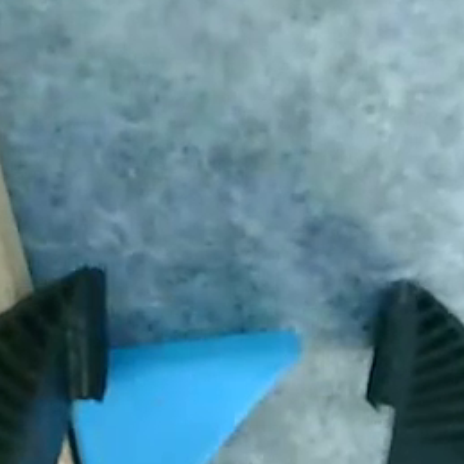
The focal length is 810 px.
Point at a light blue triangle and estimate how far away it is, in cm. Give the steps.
Location: (178, 396)
Edges: (110, 373), (210, 459)
Size in the image = sqrt((210 - 110)^2 + (459 - 373)^2) = 132 px
Actual size: about 1.9 cm
Distance from the camera = focal length * actual size / size in the image = 810 * 1.9 / 132 = 11.7 cm
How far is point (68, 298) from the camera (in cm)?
11.0
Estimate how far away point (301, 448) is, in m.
0.127
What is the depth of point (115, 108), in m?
0.110
